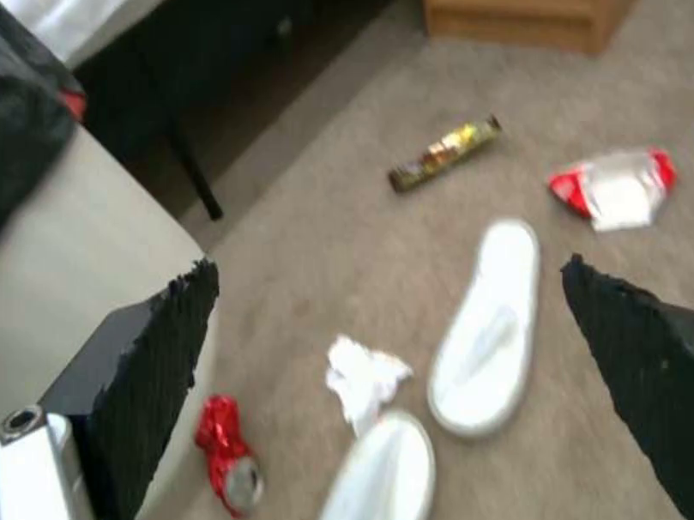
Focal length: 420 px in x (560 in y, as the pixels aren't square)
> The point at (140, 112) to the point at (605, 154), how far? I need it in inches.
That's roughly 30.0 in.
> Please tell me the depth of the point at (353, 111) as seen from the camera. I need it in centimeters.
That's 95.8 cm.
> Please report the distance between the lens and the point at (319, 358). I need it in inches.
Somewhere near 23.8 in.
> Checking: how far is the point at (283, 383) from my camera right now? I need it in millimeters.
Close to 601 mm.
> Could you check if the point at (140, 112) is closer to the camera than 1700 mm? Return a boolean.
True
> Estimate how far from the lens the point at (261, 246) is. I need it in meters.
Estimated at 0.794 m.
